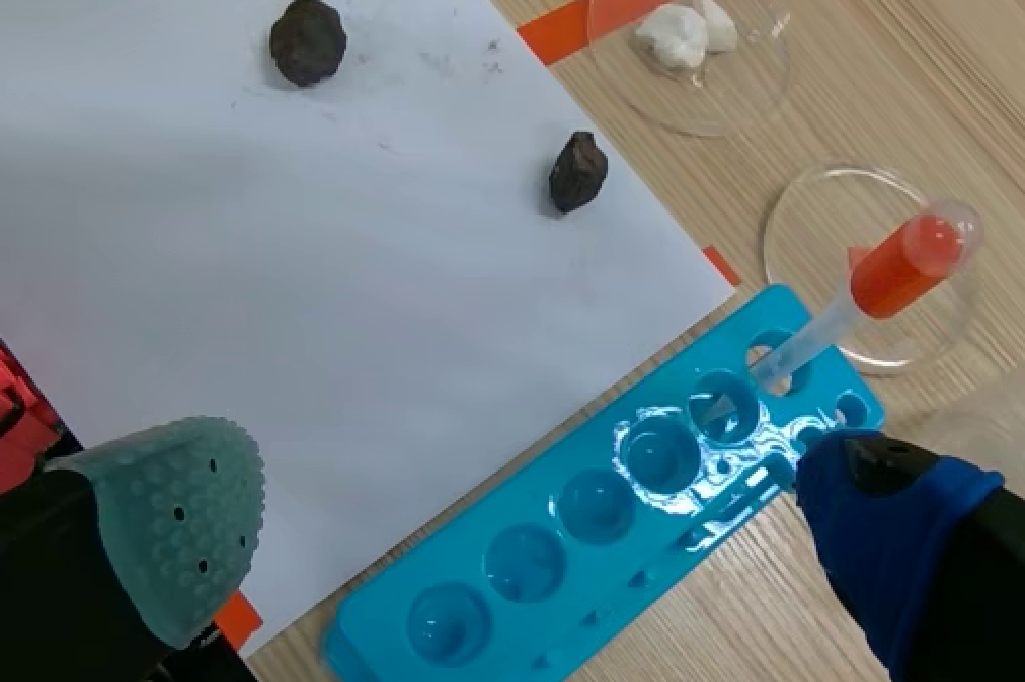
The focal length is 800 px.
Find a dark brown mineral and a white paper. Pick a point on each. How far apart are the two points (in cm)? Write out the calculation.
Dark brown mineral: at (308, 41), depth ≈ 27.2 cm
White paper: at (337, 268), depth ≈ 27.2 cm
Gap across the image ≈ 8.0 cm
Depth gap = 27.2 − 27.2 = 0.0 cm
Total distance = √(gap across the image² + depth gap²) = √(8.0² + 0.0²) = 8.0 cm
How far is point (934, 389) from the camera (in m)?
0.32
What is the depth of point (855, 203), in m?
0.34
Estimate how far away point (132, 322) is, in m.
0.25
